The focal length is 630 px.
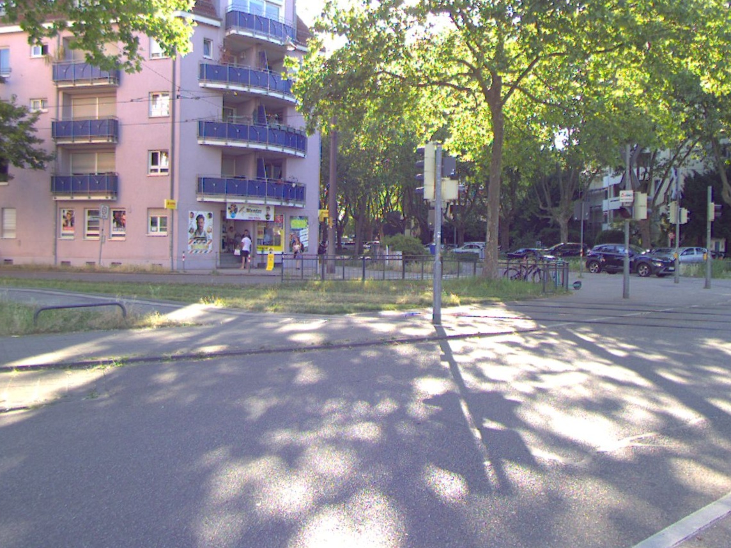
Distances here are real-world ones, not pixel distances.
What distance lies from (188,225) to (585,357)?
2505cm

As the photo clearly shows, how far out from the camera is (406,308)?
14468 millimetres

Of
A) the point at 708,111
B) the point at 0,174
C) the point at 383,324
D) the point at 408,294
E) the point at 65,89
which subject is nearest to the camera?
the point at 383,324

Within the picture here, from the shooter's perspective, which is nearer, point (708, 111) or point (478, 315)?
point (478, 315)

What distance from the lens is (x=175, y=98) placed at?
29.9m

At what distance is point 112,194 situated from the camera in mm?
30831

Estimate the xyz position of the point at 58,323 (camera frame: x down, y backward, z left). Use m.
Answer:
(0.84, -10.99, 5.44)

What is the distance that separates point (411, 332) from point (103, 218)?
2508cm

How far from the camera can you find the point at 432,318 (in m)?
12.6

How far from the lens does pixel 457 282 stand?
20.6 meters

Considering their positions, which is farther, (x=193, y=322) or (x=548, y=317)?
(x=548, y=317)

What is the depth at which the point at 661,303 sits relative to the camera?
16.6 m

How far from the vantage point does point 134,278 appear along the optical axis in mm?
22354

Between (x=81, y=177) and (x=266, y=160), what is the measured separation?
10.0 metres

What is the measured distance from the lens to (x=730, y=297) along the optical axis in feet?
59.8

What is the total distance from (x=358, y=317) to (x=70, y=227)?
2435 centimetres

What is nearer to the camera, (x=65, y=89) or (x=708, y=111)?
(x=65, y=89)

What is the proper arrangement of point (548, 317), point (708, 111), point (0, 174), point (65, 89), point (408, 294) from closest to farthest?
point (548, 317) < point (408, 294) < point (0, 174) < point (65, 89) < point (708, 111)

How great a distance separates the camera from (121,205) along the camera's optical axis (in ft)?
102

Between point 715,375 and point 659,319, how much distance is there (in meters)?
5.66

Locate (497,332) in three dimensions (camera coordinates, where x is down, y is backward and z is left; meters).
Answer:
(0.97, -11.13, -2.29)

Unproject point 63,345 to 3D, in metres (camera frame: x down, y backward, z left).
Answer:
(0.98, -8.86, 4.31)

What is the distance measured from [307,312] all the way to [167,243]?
741 inches
